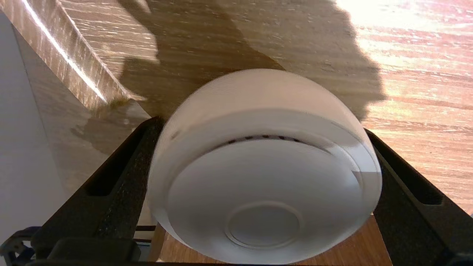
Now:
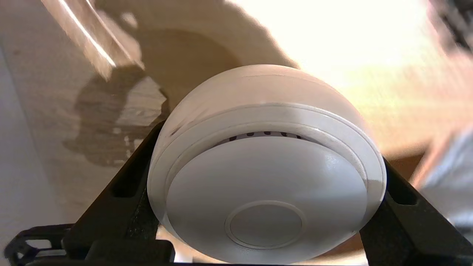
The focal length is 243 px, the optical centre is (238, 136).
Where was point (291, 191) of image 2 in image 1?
moved
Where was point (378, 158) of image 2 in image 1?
on the gripper
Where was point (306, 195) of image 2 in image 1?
moved
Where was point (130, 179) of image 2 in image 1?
on the gripper
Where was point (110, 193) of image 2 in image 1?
on the gripper
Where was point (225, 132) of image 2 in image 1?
moved
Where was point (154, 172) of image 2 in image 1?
on the gripper
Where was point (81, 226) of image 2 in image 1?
on the gripper
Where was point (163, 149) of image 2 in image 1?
on the gripper
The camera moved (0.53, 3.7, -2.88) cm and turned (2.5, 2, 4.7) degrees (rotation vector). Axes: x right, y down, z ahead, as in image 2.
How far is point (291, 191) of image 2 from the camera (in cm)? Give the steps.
Same point in image 1: it moved, so can't triangulate
Estimated depth ≈ 7.4 cm
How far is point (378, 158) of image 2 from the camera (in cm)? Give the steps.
Same point in image 1: it moves with the camera, so can't triangulate
Estimated depth ≈ 7.8 cm
